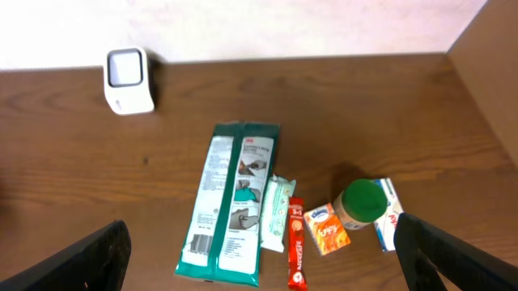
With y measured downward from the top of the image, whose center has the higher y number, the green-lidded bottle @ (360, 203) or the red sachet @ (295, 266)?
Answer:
The red sachet
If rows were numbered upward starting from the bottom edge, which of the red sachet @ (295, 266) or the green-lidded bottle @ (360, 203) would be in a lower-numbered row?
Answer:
The red sachet
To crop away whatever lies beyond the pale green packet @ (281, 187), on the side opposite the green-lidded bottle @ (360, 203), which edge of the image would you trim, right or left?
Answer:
Left
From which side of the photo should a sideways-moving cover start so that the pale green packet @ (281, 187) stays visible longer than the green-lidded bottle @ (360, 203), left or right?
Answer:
Right
